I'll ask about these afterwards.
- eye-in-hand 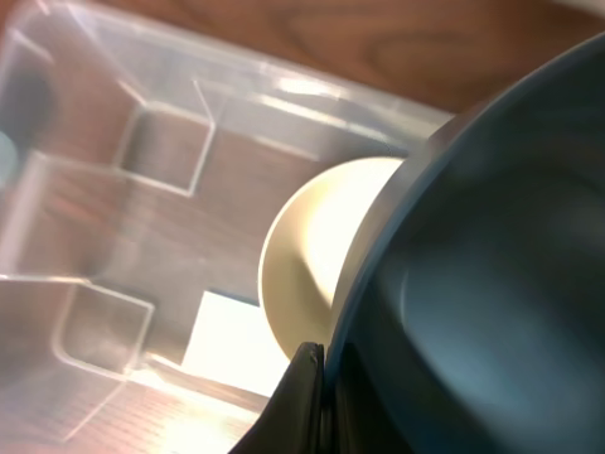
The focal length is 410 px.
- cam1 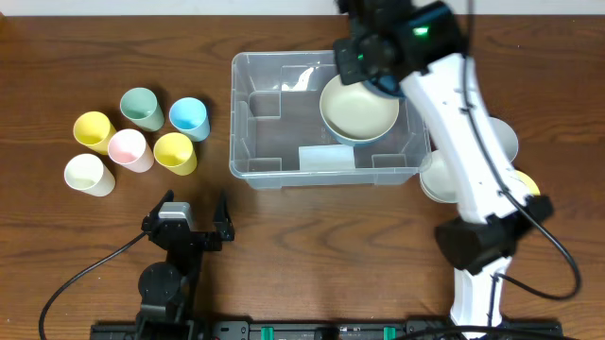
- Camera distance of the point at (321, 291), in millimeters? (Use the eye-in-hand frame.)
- 304 millimeters from the camera.
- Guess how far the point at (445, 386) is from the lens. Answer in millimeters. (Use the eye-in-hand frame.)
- Estimated at 136 millimeters.
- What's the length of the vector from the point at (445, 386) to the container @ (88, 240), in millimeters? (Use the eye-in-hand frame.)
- Around 340 millimeters, point to point.
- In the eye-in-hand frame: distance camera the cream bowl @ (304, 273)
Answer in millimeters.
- 299 millimeters from the camera.
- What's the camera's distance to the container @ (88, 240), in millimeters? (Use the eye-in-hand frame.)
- Around 375 millimeters.
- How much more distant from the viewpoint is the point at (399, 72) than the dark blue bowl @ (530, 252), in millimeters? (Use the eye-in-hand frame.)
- 228 millimeters more distance.
